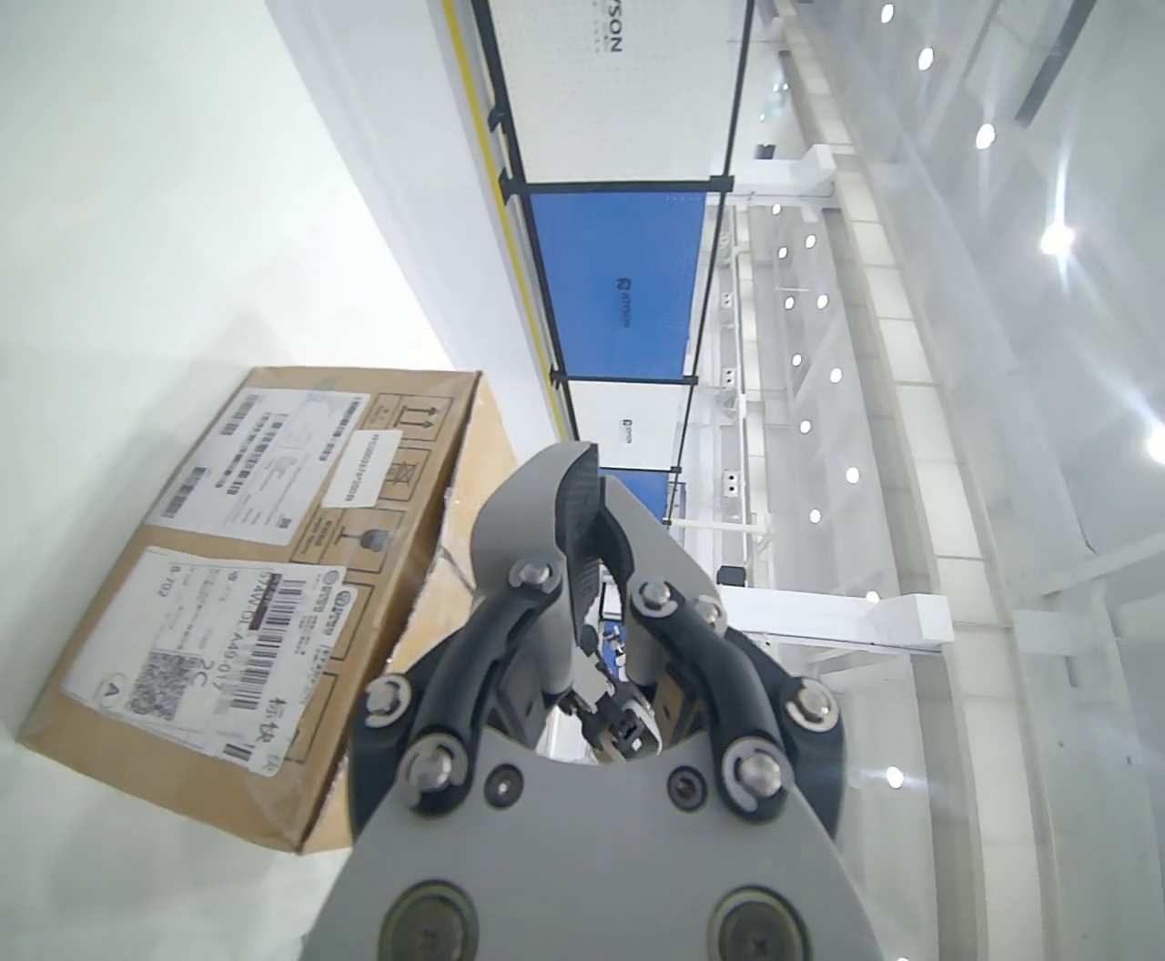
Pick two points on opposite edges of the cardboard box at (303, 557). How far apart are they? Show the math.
True span: about 23.0 cm
Edges: (173, 810), (400, 371)
Apparent span = sqrt((400 - 173)^2 + (810 - 371)^2) = 494 px
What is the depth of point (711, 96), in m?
1.734
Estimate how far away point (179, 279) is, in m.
0.233
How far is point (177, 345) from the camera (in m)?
0.237
